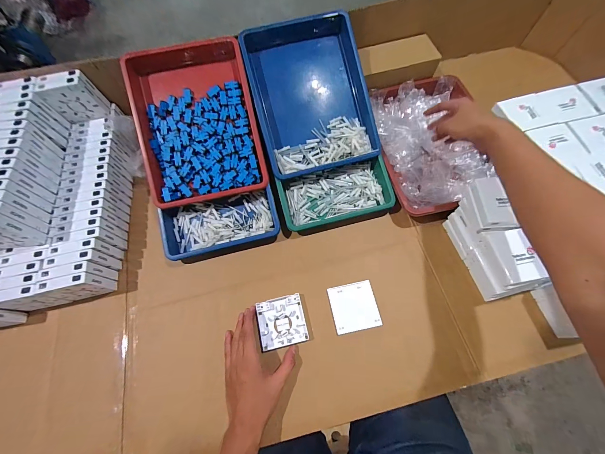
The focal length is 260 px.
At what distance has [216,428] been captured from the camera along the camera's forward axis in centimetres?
44.0

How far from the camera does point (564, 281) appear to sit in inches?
11.30

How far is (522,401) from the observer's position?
3.397 feet

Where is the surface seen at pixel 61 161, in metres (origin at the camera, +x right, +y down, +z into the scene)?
(-0.515, -0.141, 0.551)

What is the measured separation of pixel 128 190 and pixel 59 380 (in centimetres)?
39.1

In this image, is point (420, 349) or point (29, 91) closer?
point (420, 349)

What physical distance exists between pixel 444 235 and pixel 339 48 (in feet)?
1.549

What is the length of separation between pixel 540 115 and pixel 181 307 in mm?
828

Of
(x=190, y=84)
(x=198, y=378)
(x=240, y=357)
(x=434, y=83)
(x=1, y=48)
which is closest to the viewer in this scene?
(x=240, y=357)

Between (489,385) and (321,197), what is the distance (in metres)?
1.096

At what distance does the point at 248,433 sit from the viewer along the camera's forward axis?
0.384 metres

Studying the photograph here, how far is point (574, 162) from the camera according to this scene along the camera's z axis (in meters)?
0.466

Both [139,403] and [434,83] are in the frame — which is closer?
[139,403]

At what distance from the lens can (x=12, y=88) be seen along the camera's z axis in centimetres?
53.2

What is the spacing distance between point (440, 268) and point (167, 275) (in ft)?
1.841

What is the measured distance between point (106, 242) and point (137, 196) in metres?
0.150

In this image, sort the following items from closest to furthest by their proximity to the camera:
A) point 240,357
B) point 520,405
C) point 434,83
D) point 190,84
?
point 240,357 < point 190,84 < point 434,83 < point 520,405

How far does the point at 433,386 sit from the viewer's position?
44.7 centimetres

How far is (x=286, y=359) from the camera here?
45.3 cm

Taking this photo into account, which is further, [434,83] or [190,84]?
[434,83]

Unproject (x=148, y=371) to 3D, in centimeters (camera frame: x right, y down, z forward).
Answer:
(-28.6, 26.9, 48.0)

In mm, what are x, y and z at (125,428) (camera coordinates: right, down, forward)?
(-297, 339, 435)

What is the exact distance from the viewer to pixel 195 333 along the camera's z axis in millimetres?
510
